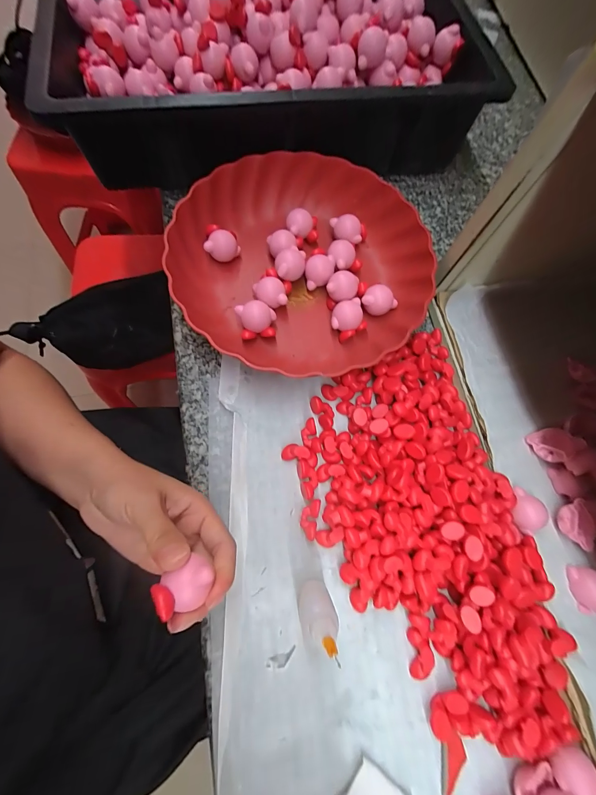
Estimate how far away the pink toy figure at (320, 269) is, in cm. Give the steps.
Edge pixels: (314, 253), (313, 290)
Real size ≈ 3.7 cm
Size in the image = √((314 − 313)² + (290 − 253)²) = 37 px
Focal length ≈ 320 px
Depth = focal length × real size / size in the image = 320 × 3.7 / 37 = 32.0 cm
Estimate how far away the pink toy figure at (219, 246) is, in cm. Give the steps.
Edge pixels: (216, 225), (216, 261)
Real size ≈ 3.7 cm
Size in the image = 261 − 225 = 36 px
Depth = focal length × real size / size in the image = 320 × 3.7 / 36 = 32.9 cm
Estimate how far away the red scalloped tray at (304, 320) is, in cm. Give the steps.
Edge pixels: (162, 263), (436, 263)
Real size ≈ 26.3 cm
Size in the image = 436 − 162 = 274 px
Depth = focal length × real size / size in the image = 320 × 26.3 / 274 = 30.7 cm
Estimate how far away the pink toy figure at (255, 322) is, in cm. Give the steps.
Edge pixels: (236, 314), (276, 314)
Real size ≈ 3.7 cm
Size in the image = 276 − 236 = 40 px
Depth = focal length × real size / size in the image = 320 × 3.7 / 40 = 29.6 cm
